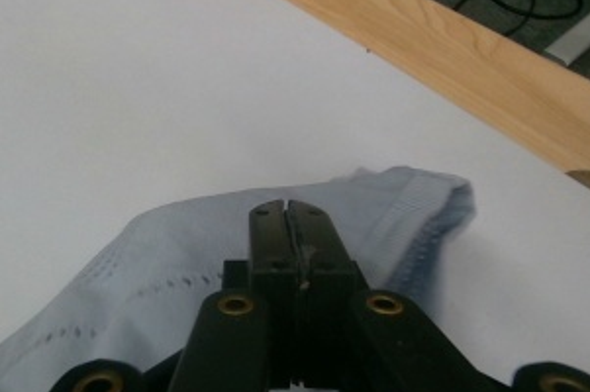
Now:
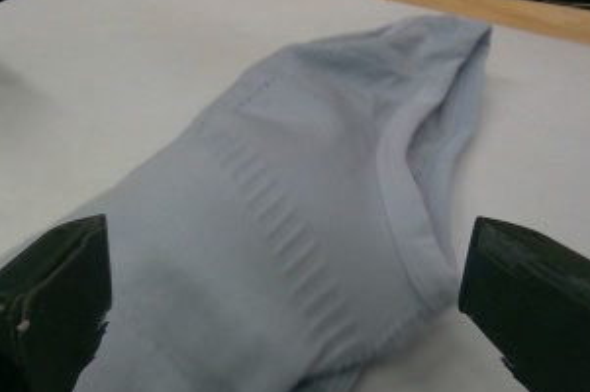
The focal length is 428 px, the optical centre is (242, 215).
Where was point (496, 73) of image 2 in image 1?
[485, 245]
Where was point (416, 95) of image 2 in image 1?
hidden
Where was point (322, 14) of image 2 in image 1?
[273, 64]
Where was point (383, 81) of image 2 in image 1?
hidden
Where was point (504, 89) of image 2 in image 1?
[489, 282]
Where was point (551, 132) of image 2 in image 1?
out of view
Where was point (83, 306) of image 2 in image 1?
on the gripper
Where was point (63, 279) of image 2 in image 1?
on the gripper
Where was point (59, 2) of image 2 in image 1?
out of view
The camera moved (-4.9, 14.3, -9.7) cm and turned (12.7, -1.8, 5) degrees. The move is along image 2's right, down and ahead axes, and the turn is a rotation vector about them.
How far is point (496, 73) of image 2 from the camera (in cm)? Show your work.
In image 1: (485, 245)
Lens distortion: small
Corrected for the turn = (485, 245) rotated by (-12.7, 1.8, -5) degrees = (518, 321)
Shift in y = 321 − 73 = 248 px
Pixels from centre = 321 − 215 = 106 px
Depth = (focal length × move down − pixels from centre × move ahead) ÷ shift = (428 × 14.3 − 106 × (-9.7)) ÷ 248 = (6120.4 − (-1028.2)) ÷ 248 = 7148.6 ÷ 248 = 28.8 cm
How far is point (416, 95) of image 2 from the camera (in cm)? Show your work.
In image 1: hidden, so can't triangulate
Depth by eye ≈ 24.8 cm
